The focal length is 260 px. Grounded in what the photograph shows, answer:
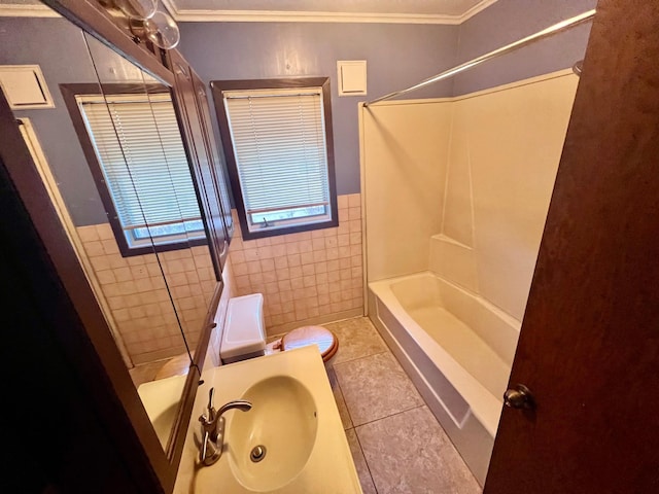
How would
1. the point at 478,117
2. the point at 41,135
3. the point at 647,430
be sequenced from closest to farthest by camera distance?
the point at 41,135
the point at 647,430
the point at 478,117

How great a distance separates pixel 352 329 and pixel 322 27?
7.80 feet

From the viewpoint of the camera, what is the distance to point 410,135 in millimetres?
2045

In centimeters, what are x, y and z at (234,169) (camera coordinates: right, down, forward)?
(-69, -57, 187)

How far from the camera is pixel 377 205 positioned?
2184mm

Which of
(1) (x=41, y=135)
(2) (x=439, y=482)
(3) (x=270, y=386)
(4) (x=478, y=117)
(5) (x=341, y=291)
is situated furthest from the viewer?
(5) (x=341, y=291)

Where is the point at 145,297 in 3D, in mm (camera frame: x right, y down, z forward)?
(-424, 118, 591)

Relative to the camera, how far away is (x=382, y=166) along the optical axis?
2080mm

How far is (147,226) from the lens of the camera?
63 cm

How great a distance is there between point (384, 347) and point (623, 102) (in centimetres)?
206

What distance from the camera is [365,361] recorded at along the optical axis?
2037 millimetres

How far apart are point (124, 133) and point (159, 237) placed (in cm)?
26

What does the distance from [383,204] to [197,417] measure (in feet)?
6.16

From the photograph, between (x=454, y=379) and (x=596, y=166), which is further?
(x=454, y=379)

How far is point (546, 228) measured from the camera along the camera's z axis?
582mm

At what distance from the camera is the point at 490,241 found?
1.91 m

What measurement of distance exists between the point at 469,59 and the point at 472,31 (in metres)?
0.17

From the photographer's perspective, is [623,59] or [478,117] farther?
[478,117]

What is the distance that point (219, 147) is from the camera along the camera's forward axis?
179cm

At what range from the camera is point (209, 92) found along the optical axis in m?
1.69

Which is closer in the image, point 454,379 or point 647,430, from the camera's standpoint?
point 647,430

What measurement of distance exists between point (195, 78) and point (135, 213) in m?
1.09

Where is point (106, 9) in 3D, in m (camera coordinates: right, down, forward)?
(-0.51, -0.55, 0.59)
